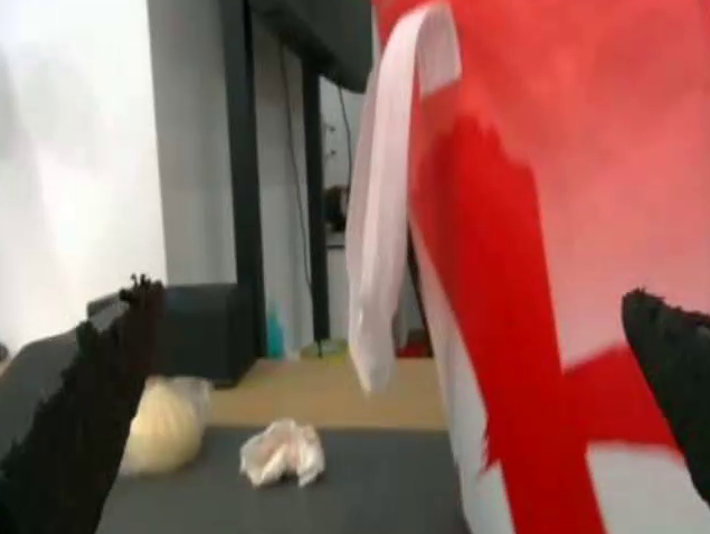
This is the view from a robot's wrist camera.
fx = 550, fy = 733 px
Point 630,25 and point 287,134 differ in depth, and the closer of them is point 630,25.
The depth at point 205,470 is 51.2 centimetres.
Comparing point 527,445 with point 626,5, the nearer to the camera is point 626,5.
Going straight from point 630,25 to point 287,134 covers 133.8 centimetres.
The image puts point 569,203 at a depth of 18.2 centimetres.
The distance between the camera and point 581,240 comes out to 17.9 centimetres.
